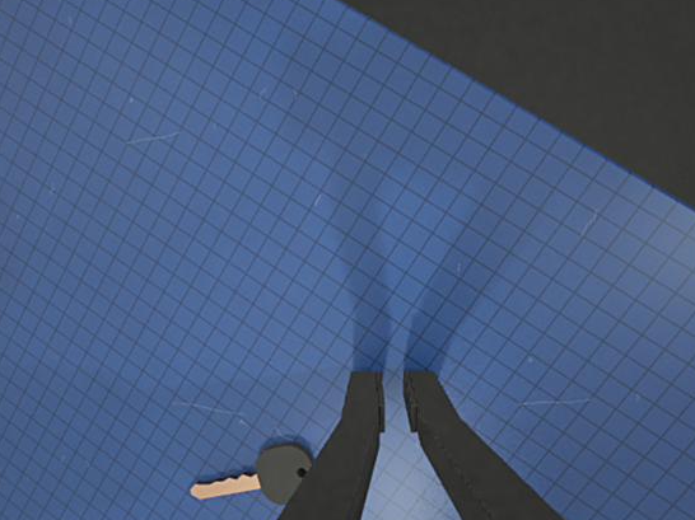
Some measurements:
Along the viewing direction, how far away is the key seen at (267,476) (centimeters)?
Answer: 13.1 centimetres
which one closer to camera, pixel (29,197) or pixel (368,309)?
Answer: pixel (368,309)
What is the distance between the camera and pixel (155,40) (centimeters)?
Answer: 13.2 centimetres
